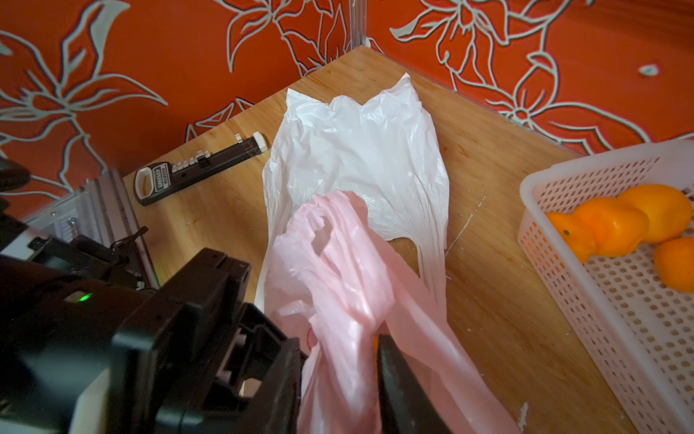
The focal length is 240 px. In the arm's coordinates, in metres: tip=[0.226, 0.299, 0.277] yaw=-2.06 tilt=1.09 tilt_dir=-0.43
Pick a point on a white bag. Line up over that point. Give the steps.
White bag: at (364, 149)
Spot straight below the gripper: (341, 350)
Offset right in the image ≈ 0.019 m
Offset up in the image ≈ 0.360 m
Image right, in the arm's axes = (cos(yaw), sin(yaw)) = (cos(-2.06), sin(-2.06)) = (-0.470, -0.883)
Image up, in the arm's axes = (-sin(yaw), cos(yaw)) = (0.883, -0.470)
Move = offset right · image right + offset up · image up = 0.019 · (-0.470, -0.883) + 0.360 · (0.883, -0.470) = (0.309, -0.186) m
New position = tip + move = (0.226, 0.299) + (0.309, -0.186) = (0.535, 0.113) m
Distance to move = √(0.309² + (-0.186)²) = 0.361 m
Lined up before the move (within 0.02 m)? 0.361 ≥ 0.02, so no
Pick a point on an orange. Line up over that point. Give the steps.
Orange: at (618, 223)
Spot straight below the gripper: (341, 350)
Offset right in the image ≈ 0.331 m
Offset up in the image ≈ 0.157 m
Image right, in the arm's axes = (cos(yaw), sin(yaw)) = (cos(-2.06), sin(-2.06)) = (-0.470, -0.883)
Image up, in the arm's axes = (-sin(yaw), cos(yaw)) = (0.883, -0.470)
Move = offset right · image right + offset up · image up = 0.331 · (-0.470, -0.883) + 0.157 · (0.883, -0.470) = (-0.017, -0.366) m
New position = tip + move = (0.226, 0.299) + (-0.017, -0.366) = (0.209, -0.067) m
Distance to move = √((-0.017)² + (-0.366)²) = 0.366 m
Lined up before the move (within 0.02 m)? 0.366 ≥ 0.02, so no
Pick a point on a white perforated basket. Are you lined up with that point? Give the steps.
White perforated basket: at (620, 318)
Spot straight below the gripper: (341, 350)
Offset right in the image ≈ 0.243 m
Offset up in the image ≈ 0.044 m
Image right, in the arm's axes = (cos(yaw), sin(yaw)) = (cos(-2.06), sin(-2.06)) = (-0.470, -0.883)
Image up, in the arm's axes = (-sin(yaw), cos(yaw)) = (0.883, -0.470)
Move = offset right · image right + offset up · image up = 0.243 · (-0.470, -0.883) + 0.044 · (0.883, -0.470) = (-0.075, -0.235) m
New position = tip + move = (0.226, 0.299) + (-0.075, -0.235) = (0.151, 0.064) m
Distance to move = √((-0.075)² + (-0.235)²) = 0.247 m
Lined up (within 0.02 m)? 0.247 ≥ 0.02, so no
